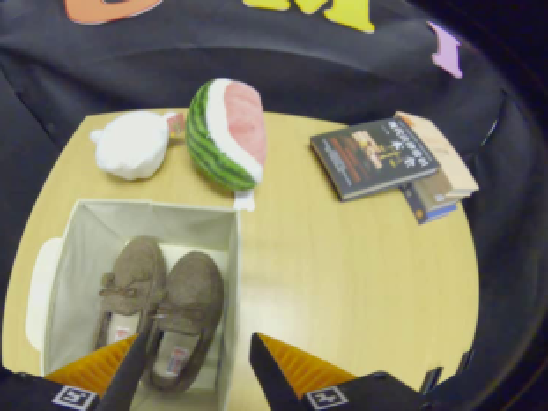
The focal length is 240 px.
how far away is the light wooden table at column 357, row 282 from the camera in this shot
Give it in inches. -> approximately 15.7 inches
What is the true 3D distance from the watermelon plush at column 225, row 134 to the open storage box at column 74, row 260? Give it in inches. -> approximately 12.0 inches
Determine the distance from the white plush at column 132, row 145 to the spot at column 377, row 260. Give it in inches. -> approximately 20.3 inches
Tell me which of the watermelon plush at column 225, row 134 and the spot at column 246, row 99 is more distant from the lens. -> the spot at column 246, row 99
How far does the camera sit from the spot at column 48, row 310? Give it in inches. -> approximately 5.1 inches
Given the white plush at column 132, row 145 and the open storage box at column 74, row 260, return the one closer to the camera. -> the open storage box
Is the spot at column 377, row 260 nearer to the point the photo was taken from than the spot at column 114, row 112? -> yep
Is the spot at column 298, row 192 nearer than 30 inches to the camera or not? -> yep
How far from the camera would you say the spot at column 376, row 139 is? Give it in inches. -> approximately 19.9 inches
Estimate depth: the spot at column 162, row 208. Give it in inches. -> approximately 9.3 inches
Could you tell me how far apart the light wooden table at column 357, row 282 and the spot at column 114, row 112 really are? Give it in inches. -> approximately 31.1 inches
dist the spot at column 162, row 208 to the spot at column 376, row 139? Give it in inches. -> approximately 19.3 inches
